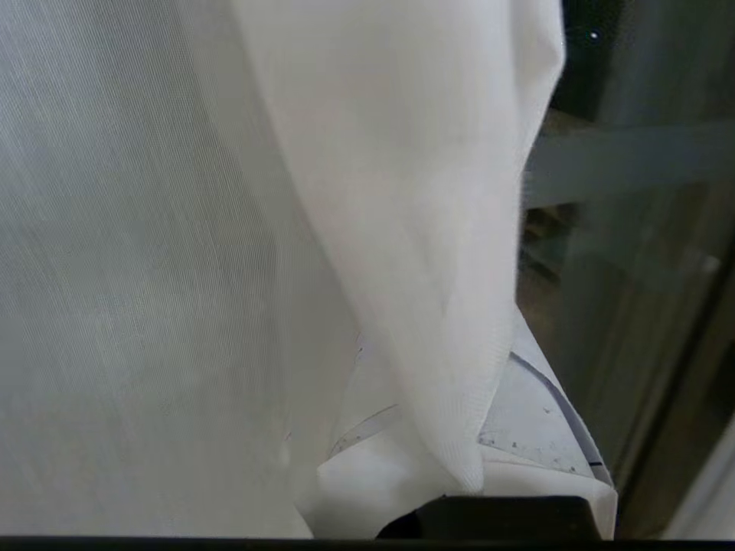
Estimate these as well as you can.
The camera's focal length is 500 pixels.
- distance camera point (83, 352)
Tell me briefly.
- 40.4cm, roughly.
- I'd like the distance from the camera to point (79, 122). Tell me briefly.
- It's 32.4cm away.
- Between point (684, 267) and point (75, 132), which is at greater depth? Tell me briefly.
- Looks like point (684, 267).
- Which is nearer to us in this shot, point (627, 431) or point (51, 170)? Tell me briefly.
- The nearer one is point (51, 170).
- From this vantage point, how far off is point (41, 495)? Tell me briefly.
- Somewhere near 45.3cm.
- How far is it from point (75, 132) over to point (41, 495)? Tell me briefly.
- Close to 33.6cm.
